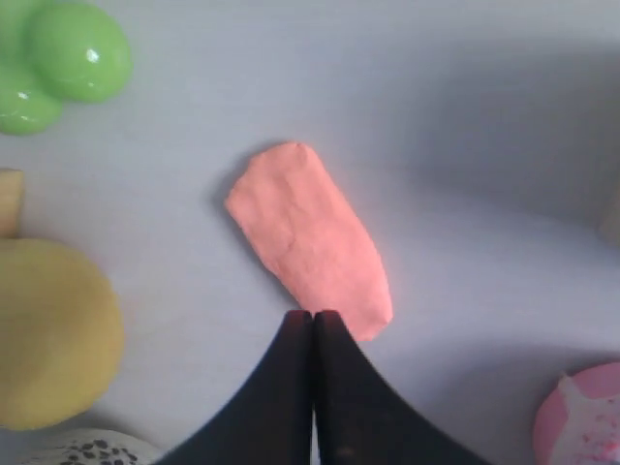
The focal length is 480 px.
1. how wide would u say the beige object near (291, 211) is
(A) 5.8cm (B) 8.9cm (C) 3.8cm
(C) 3.8cm
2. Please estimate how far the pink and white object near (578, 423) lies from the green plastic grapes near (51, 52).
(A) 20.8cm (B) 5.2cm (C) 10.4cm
(A) 20.8cm
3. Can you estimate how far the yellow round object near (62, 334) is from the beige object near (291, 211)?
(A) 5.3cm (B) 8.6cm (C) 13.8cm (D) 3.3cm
(B) 8.6cm
